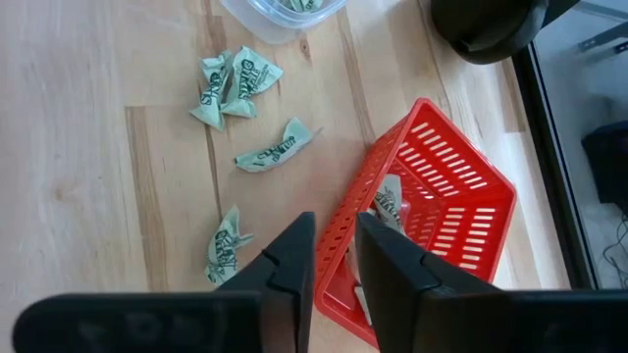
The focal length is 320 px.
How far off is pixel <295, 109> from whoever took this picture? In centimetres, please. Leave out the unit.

23.5

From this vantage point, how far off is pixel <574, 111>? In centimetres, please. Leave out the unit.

212.6

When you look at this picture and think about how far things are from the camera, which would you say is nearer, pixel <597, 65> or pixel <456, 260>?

pixel <456, 260>

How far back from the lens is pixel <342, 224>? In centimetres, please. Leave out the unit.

19.7

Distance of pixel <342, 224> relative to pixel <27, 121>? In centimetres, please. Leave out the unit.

17.9

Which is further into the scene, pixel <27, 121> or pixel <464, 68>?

pixel <464, 68>

